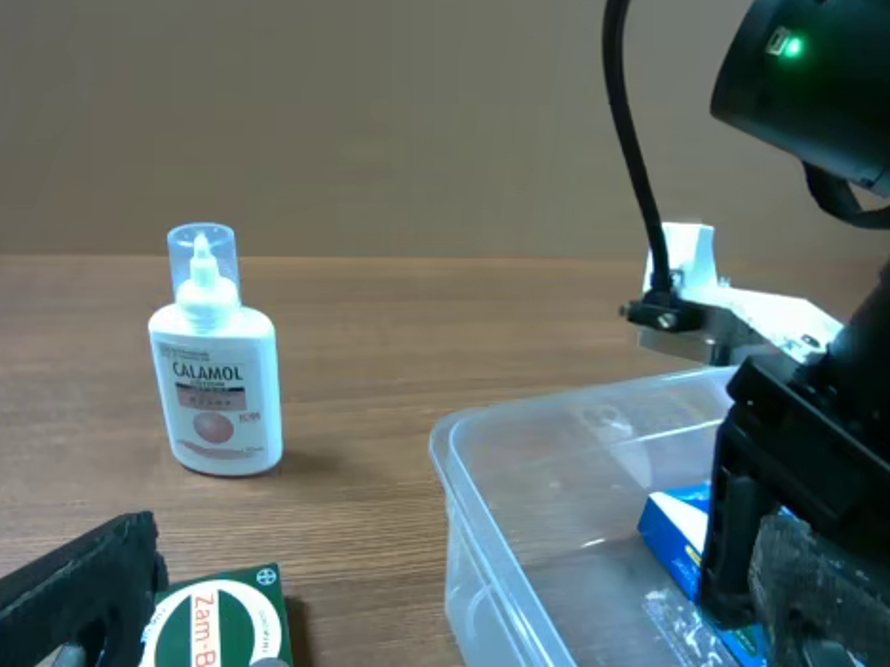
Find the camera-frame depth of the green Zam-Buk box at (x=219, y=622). ~9.4 in
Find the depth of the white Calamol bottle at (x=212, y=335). ~11.6 in
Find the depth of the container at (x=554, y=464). ~11.4 in
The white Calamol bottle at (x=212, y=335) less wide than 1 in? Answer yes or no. No
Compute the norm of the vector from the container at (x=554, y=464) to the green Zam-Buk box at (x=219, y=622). ~6.1 in
